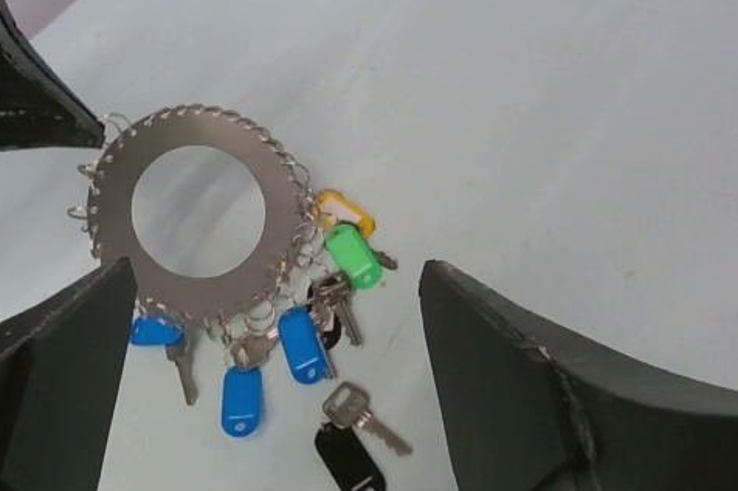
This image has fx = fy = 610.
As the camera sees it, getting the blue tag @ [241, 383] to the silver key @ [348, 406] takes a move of 0.06 m to the right, 0.01 m down and 0.02 m back.
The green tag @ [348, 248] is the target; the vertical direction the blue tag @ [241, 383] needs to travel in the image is up.
